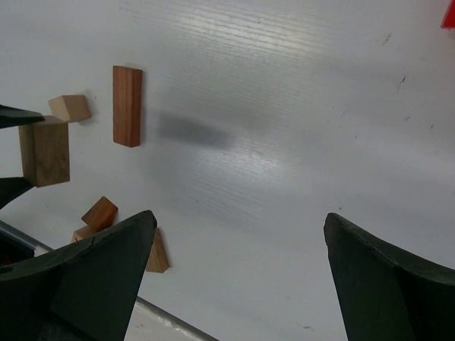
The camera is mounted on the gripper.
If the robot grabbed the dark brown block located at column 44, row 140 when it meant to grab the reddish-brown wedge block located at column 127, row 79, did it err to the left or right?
left
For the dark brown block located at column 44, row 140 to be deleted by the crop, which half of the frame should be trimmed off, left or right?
left
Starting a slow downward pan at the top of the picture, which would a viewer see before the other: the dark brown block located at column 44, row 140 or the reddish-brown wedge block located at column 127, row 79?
the reddish-brown wedge block
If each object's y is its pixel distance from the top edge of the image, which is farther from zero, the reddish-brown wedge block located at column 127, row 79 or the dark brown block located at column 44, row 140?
the dark brown block
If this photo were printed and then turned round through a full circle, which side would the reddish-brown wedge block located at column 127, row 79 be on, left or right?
left
